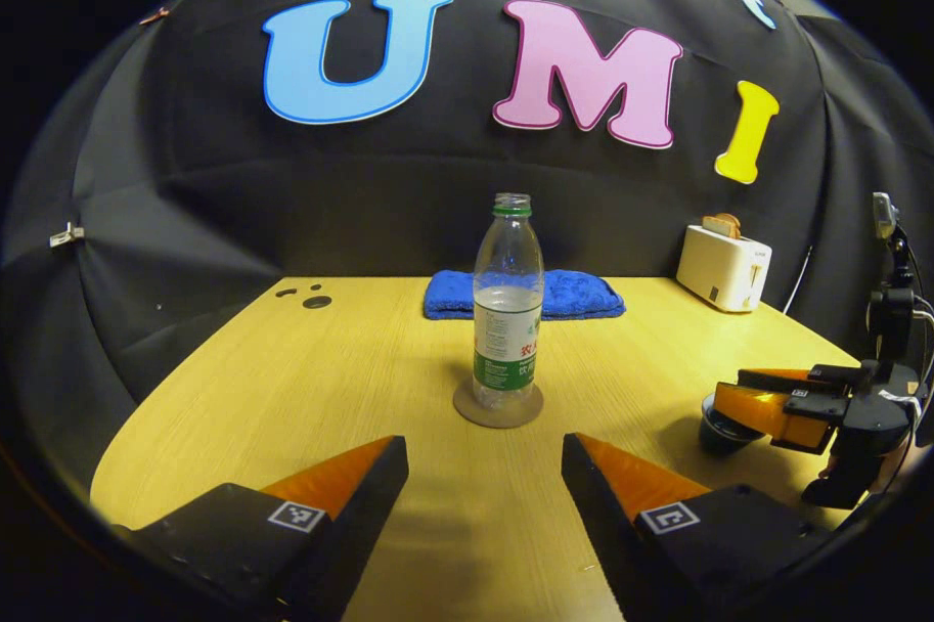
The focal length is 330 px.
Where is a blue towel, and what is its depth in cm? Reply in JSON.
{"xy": [581, 298], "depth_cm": 54.3}
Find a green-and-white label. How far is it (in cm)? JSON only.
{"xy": [503, 328], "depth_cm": 26.4}
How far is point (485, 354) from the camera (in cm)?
28.2
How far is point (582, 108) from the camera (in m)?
0.470
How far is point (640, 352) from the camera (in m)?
0.425
